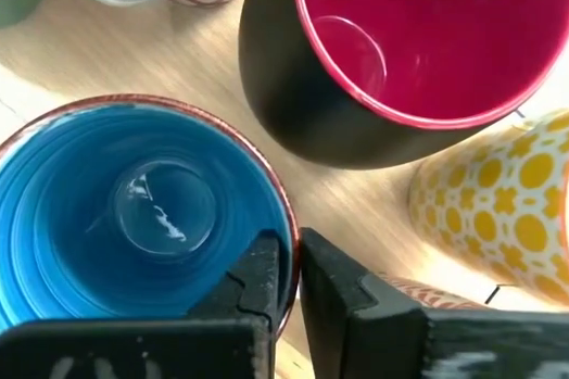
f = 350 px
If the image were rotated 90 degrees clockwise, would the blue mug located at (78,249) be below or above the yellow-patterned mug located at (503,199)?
above
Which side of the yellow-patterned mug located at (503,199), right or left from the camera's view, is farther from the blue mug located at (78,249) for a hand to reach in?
right
